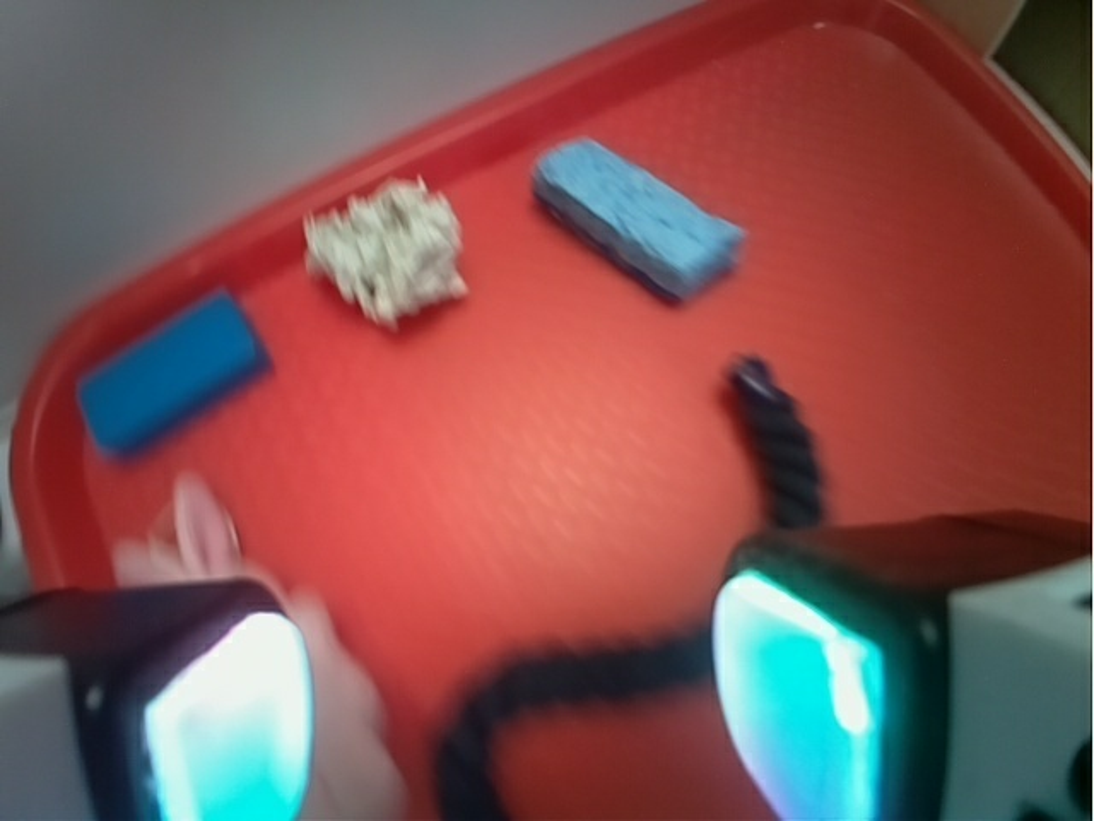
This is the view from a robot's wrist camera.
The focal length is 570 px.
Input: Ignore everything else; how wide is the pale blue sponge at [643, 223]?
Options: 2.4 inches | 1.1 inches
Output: 1.1 inches
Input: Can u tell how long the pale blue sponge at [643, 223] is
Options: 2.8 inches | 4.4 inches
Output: 2.8 inches
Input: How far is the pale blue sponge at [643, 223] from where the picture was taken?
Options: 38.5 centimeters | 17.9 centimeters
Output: 17.9 centimeters
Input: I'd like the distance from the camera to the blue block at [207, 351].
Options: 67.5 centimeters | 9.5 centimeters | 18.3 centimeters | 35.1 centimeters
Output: 18.3 centimeters
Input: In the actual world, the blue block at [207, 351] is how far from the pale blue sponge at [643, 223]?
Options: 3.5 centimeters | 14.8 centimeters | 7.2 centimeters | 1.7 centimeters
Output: 14.8 centimeters
